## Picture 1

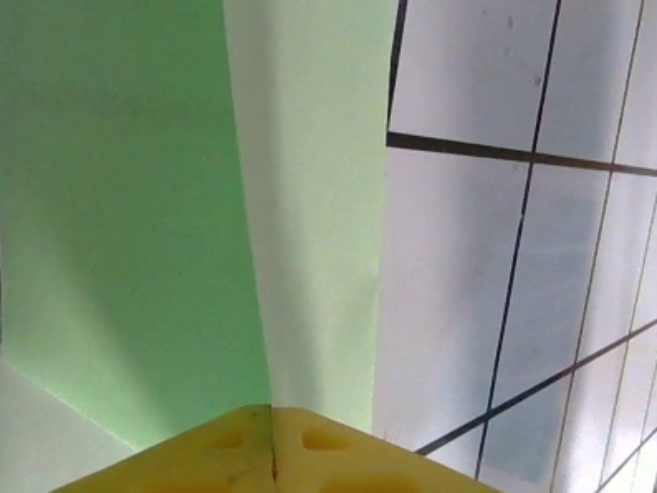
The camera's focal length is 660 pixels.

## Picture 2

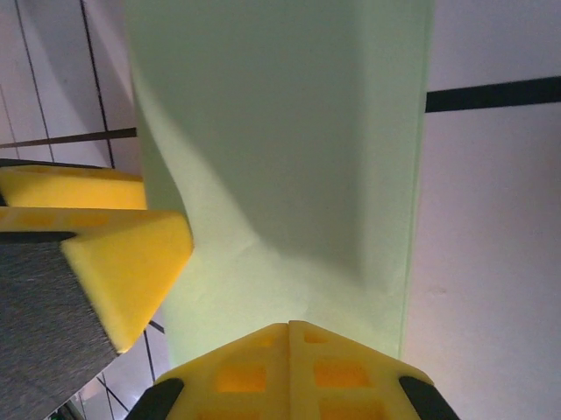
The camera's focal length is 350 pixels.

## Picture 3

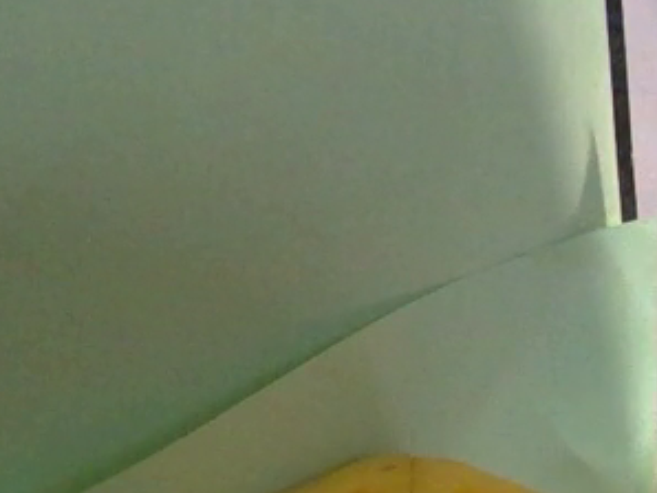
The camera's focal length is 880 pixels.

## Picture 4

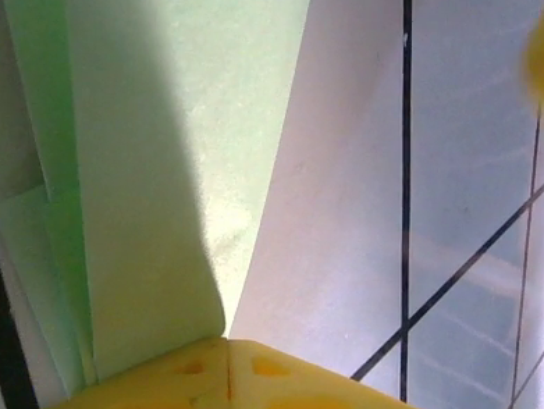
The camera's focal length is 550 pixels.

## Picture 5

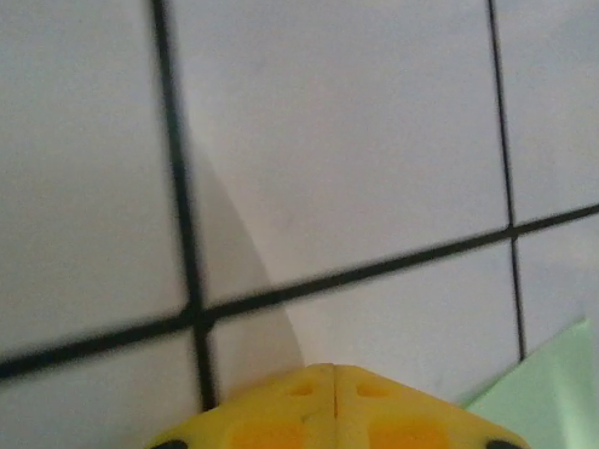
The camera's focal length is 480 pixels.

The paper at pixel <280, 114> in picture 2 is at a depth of 9.2 cm.
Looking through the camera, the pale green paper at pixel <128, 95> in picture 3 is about 7.4 cm away.
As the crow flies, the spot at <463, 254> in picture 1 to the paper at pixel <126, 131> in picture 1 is 14.1 cm.
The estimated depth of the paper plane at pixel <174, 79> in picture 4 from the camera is 7.4 cm.
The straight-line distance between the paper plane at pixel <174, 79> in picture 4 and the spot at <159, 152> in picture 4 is 1.0 cm.
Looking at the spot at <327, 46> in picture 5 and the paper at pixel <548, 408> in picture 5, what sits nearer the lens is the spot at <327, 46> in picture 5.
